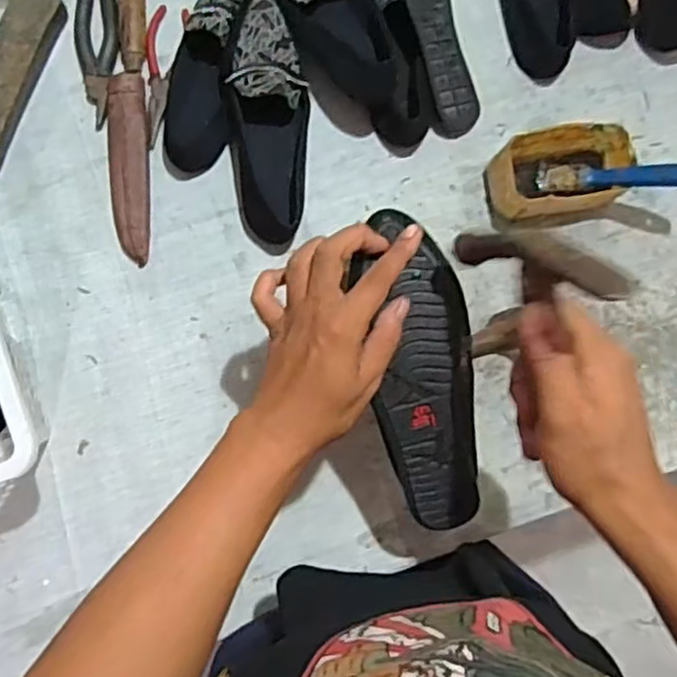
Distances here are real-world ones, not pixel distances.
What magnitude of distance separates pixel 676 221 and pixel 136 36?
603 millimetres

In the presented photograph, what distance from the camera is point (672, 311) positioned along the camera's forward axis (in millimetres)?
747

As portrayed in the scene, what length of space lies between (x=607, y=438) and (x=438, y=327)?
15.1cm

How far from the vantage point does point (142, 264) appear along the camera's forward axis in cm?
68.5

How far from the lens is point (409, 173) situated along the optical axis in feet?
2.409

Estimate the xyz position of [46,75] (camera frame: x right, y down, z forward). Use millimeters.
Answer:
(-315, -284, 698)

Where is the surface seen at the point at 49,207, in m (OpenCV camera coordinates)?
(-0.307, -0.139, 0.694)

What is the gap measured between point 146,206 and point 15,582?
386 millimetres

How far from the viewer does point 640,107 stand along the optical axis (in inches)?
30.30

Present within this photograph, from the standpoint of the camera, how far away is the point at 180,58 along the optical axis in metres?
0.692

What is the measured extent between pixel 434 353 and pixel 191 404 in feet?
0.900

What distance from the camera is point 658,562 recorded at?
0.395 meters

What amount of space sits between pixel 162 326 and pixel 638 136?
0.549m

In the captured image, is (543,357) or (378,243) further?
(378,243)

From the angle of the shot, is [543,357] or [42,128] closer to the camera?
[543,357]

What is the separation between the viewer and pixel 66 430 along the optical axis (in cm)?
66.1

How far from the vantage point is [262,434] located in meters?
0.463

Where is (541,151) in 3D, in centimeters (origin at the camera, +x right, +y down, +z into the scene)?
(20.4, -19.3, 72.0)

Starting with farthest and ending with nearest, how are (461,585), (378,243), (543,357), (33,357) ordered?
(33,357)
(461,585)
(378,243)
(543,357)

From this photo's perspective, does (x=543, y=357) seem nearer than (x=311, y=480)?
Yes

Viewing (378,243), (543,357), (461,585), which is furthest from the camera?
(461,585)

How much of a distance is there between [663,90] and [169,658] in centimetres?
74.4

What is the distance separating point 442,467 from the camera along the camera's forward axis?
21.88 inches
